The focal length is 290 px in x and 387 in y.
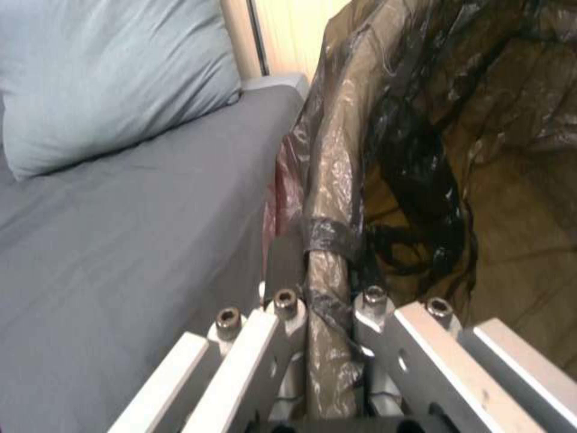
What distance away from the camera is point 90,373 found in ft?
1.021

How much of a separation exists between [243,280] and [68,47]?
681 millimetres

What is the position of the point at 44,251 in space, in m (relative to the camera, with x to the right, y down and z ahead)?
(-0.420, 0.036, 0.510)

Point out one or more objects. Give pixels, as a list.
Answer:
- dark brown see-through bag (421, 150)

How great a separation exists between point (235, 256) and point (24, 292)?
31.3 cm

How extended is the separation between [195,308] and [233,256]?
9.5 cm

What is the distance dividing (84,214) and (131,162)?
6.34 inches

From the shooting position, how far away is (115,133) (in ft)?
2.440

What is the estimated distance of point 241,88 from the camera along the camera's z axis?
80.0 cm

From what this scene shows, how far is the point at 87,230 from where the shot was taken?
0.520 meters

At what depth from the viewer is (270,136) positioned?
0.628 meters

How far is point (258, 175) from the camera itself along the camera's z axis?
21.82 inches

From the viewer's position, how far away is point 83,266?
447mm

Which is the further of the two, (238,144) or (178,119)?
(178,119)

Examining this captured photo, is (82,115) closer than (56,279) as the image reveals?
No

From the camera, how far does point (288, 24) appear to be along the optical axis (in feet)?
2.727

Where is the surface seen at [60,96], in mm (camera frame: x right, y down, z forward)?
(-574, -241, 745)

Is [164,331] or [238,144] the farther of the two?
[238,144]
